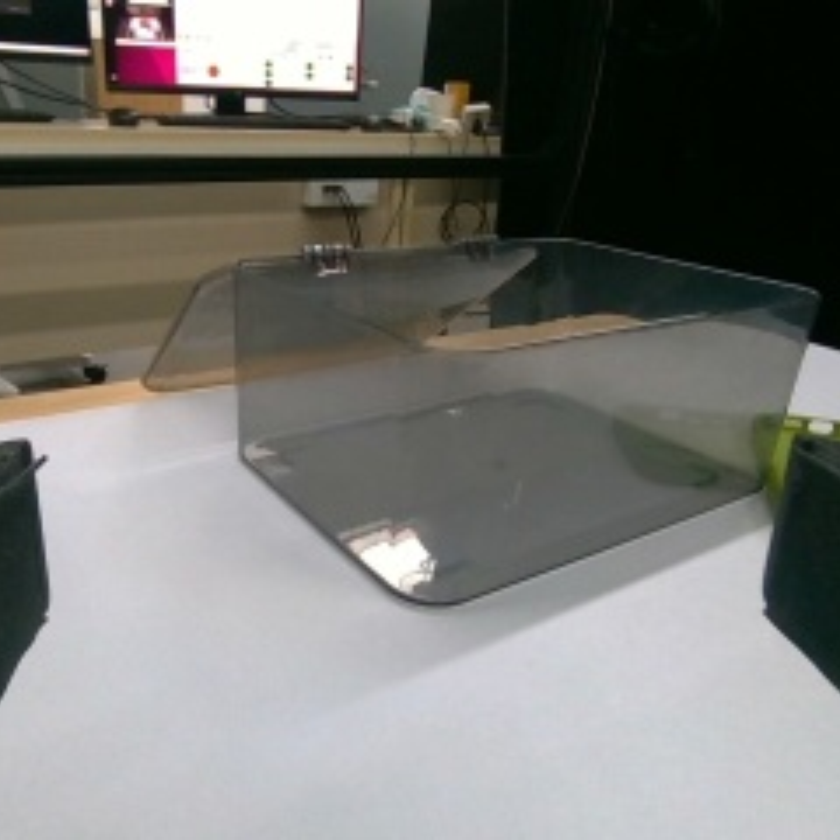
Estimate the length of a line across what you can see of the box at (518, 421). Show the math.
Physical span ≈ 25.2 cm
Edges: (239, 421), (778, 421)
Span in pixels = 778 - 239 = 539 px
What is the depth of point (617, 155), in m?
1.50
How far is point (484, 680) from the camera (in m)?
0.24
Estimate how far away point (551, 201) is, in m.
1.52
